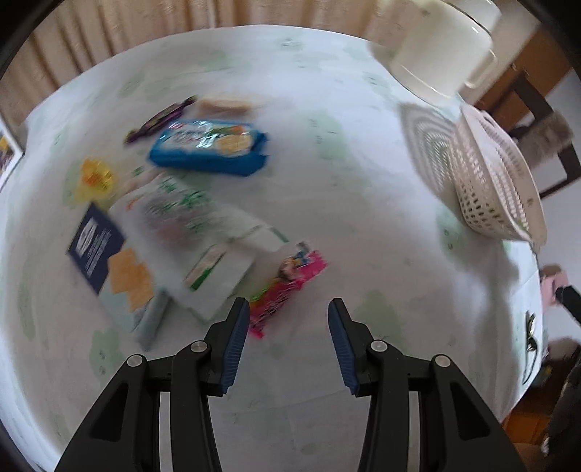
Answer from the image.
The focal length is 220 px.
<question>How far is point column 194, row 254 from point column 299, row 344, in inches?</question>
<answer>3.6</answer>
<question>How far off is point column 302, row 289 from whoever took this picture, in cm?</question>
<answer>15.3</answer>
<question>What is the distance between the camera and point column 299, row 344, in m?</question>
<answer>0.143</answer>
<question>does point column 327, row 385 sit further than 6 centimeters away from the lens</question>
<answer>yep</answer>
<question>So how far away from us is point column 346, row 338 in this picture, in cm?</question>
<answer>8.1</answer>
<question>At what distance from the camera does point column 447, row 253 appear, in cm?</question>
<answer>17.9</answer>
